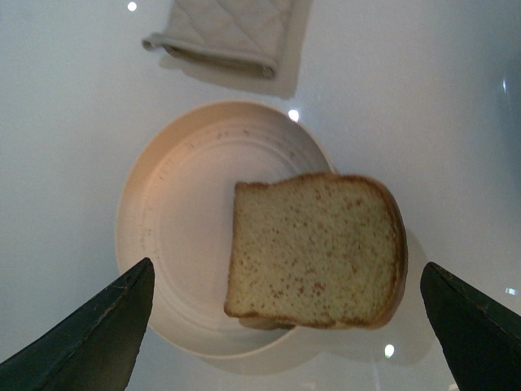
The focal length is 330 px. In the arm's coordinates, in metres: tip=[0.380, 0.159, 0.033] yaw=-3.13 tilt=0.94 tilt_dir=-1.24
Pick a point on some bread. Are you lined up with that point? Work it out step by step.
Bread: pixel (319, 258)
Where the gripper would land, going straight down: (344, 296)
Offset right in the picture ≈ -0.016 m
Offset up in the picture ≈ 0.026 m
Picture right, in the arm's axes = (cos(yaw), sin(yaw)) = (cos(-3.13), sin(-3.13)) = (-1.000, -0.012)
Picture up, in the arm's axes = (-sin(yaw), cos(yaw)) = (0.012, -1.000)
Move = offset right × picture right + offset up × picture up = -0.016 × (-1.000, -0.012) + 0.026 × (0.012, -1.000) = (0.016, -0.026) m
New position = tip + move = (0.380, 0.159) + (0.016, -0.026) = (0.396, 0.133) m
Distance to move = √(0.016² + (-0.026)²) = 0.031 m
Lined up (within 0.02 m)? 0.031 ≥ 0.02, so no
